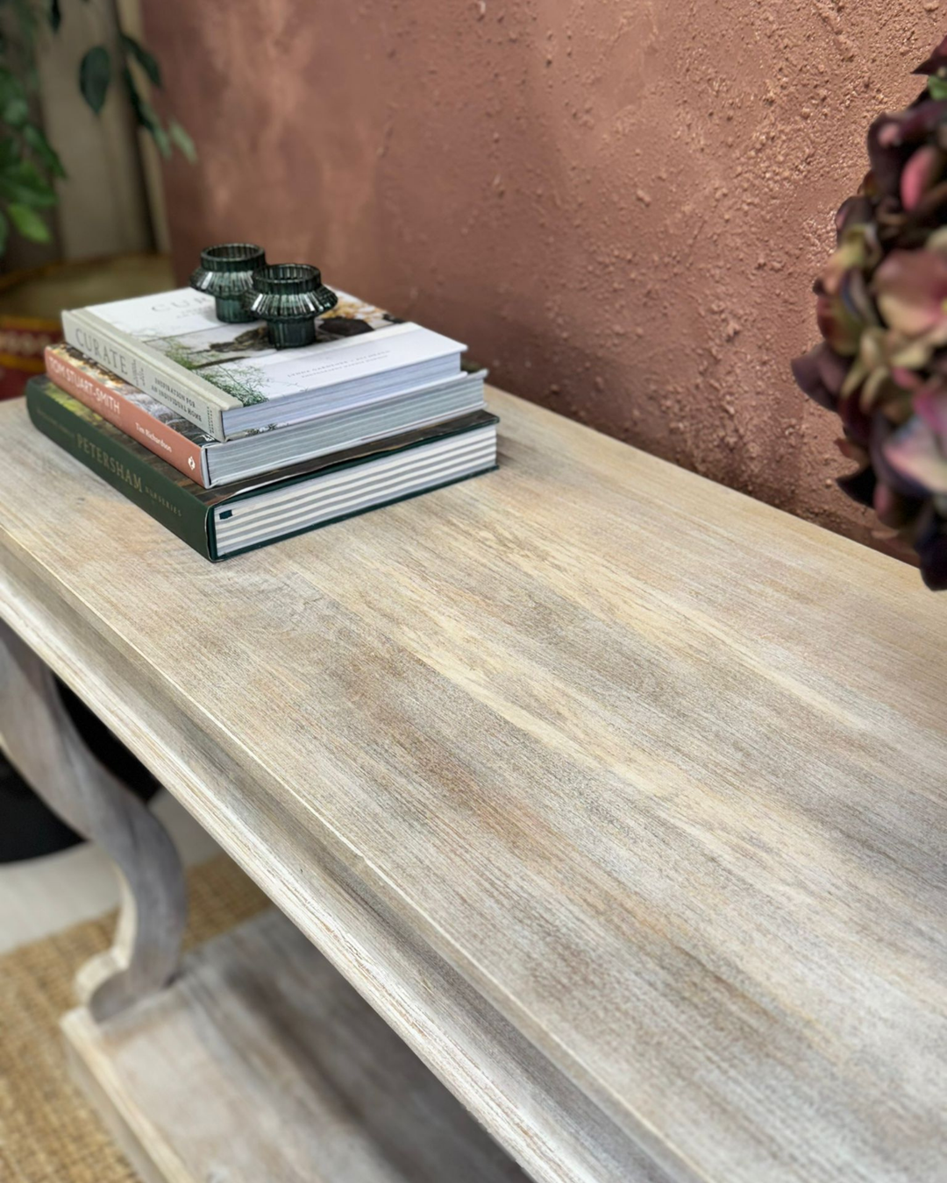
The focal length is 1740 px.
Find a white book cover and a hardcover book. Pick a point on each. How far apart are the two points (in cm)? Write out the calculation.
White book cover: pixel (247, 358), depth ≈ 130.5 cm
Hardcover book: pixel (264, 497), depth ≈ 125.2 cm
Difference in the image plane ≈ 10.8 cm
Depth difference = 130.5 - 125.2 = 5.3 cm
Total distance = √(difference in the image plane² + depth difference²) = √(10.8² + 5.3²) = 12.0 cm
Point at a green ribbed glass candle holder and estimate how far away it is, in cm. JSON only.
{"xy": [290, 301], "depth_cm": 130.5}
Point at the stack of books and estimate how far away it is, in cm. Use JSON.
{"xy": [260, 416], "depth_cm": 124.6}
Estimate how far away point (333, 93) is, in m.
1.702
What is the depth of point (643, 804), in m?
1.039
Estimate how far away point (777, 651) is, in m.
1.163
